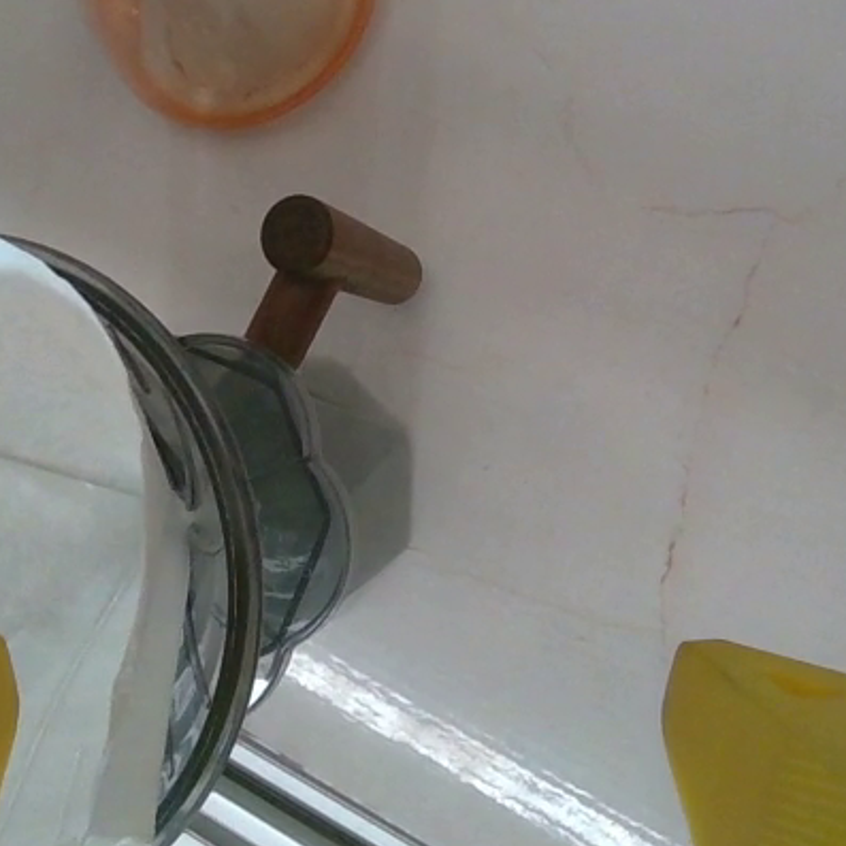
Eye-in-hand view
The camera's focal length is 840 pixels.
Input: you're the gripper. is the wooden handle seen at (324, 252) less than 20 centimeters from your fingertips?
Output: yes
